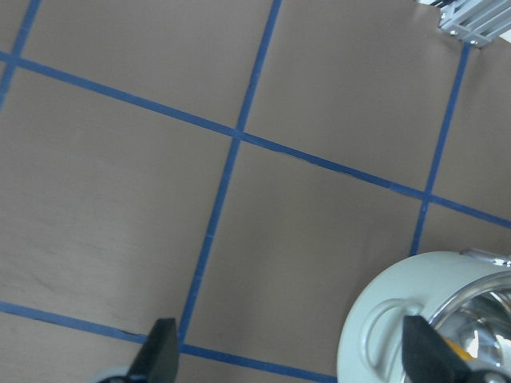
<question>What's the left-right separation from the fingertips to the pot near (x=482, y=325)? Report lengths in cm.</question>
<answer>24.0 cm right</answer>
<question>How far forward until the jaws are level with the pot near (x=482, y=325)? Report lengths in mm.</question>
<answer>~241 mm</answer>
